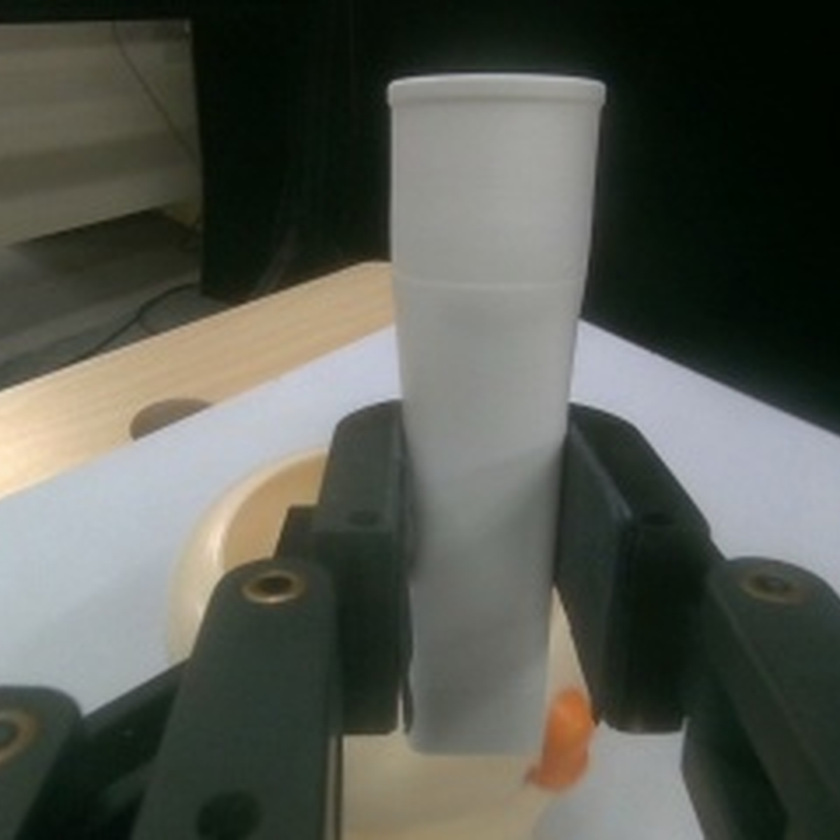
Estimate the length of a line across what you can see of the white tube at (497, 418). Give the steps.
True size ≈ 8.3 cm
Opposite edges: (497, 75), (497, 750)
Size in the image = 750 − 75 = 675 px
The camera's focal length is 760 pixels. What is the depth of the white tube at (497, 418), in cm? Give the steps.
Depth = focal length × true size ÷ size in the image = 760 × 8.3 ÷ 675 = 9.3 cm
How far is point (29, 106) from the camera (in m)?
1.325
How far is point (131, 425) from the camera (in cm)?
38.7
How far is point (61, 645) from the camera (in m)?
0.253
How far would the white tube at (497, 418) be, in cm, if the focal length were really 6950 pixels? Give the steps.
Depth = focal length × true size ÷ size in the image = 6950 × 8.3 ÷ 675 = 85.5 cm
